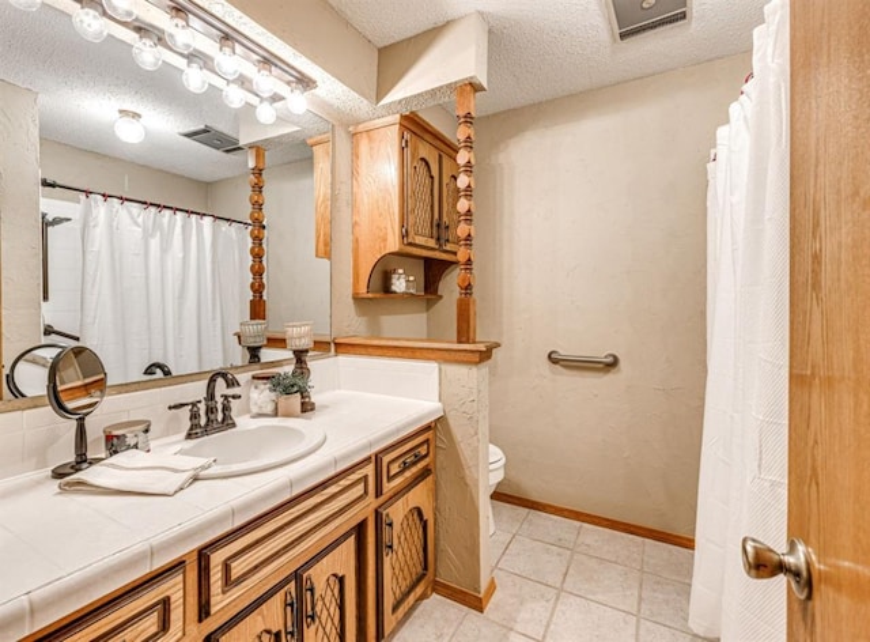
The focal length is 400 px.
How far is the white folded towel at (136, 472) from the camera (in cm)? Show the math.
Opposite edges: (59, 487), (214, 460)
Physical size ~ 35.3 cm
Size in the image = sqrt((214 - 59)**2 + (487 - 460)**2) = 157 px
Depth = focal length * physical size / size in the image = 400 * 35.3 / 157 = 89.9 cm
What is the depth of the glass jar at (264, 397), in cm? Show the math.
Opposite edges: (262, 371), (262, 417)
Physical size ~ 16.5 cm
Size in the image = 417 - 371 = 46 px
Depth = focal length * physical size / size in the image = 400 * 16.5 / 46 = 143.5 cm
